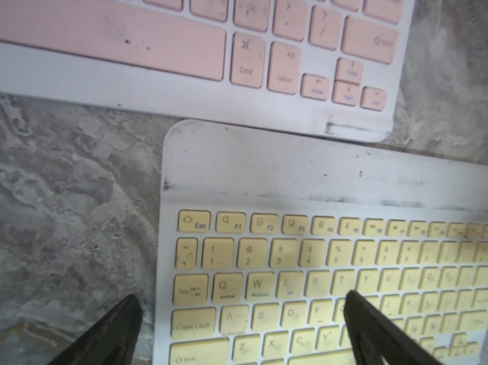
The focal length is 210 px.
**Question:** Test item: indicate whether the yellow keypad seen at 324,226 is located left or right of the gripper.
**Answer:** In the photo, the yellow keypad seen at 324,226 is found to the right of the gripper.

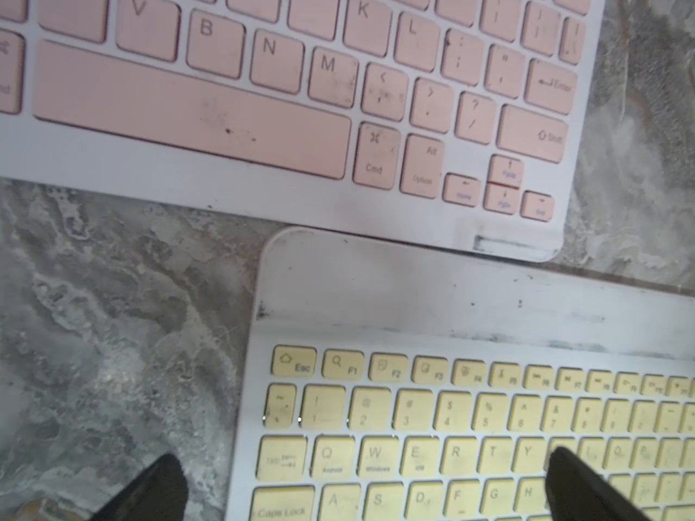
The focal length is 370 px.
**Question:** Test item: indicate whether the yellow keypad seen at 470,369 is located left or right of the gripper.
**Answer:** In the photo, the yellow keypad seen at 470,369 is found to the right of the gripper.

